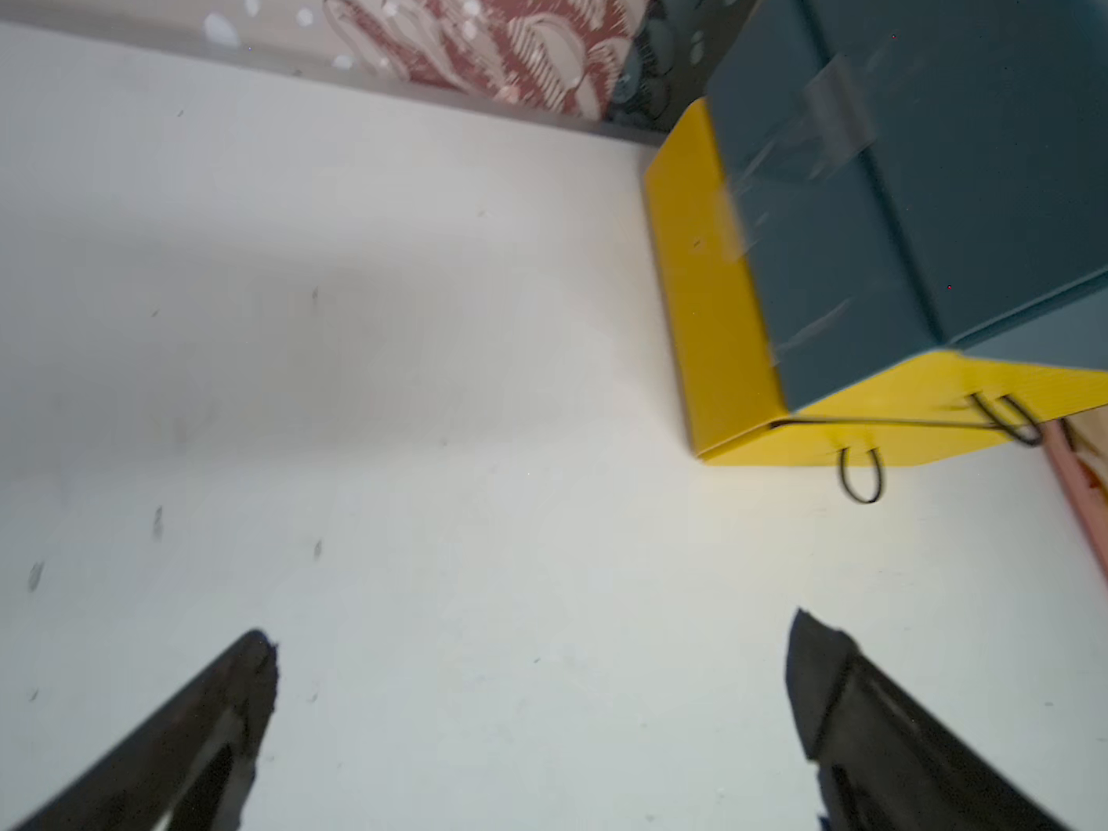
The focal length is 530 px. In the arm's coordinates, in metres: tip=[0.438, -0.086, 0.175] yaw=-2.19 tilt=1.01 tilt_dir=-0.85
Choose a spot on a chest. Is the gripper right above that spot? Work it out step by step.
Chest: at (1008, 135)
Spot straight below the gripper: (406, 653)
Error right in the picture ≈ 0.149 m
Error up in the picture ≈ 0.138 m
Picture right, in the arm's axes = (cos(yaw), sin(yaw)) = (cos(-2.19), sin(-2.19)) = (-0.580, -0.814)
Picture up, in the arm's axes = (-sin(yaw), cos(yaw)) = (0.814, -0.580)
Move = error right * picture right + error up * picture up = 0.149 * (-0.580, -0.814) + 0.138 * (0.814, -0.580) = (0.026, -0.201) m
Goal = tip + move = (0.438, -0.086) + (0.026, -0.201) = (0.464, -0.287) m
Length of the move = sqrt(0.026^2 + (-0.201)^2) = 0.203 m
Lined up (within 0.02 m)? 0.203 >= 0.02, so no
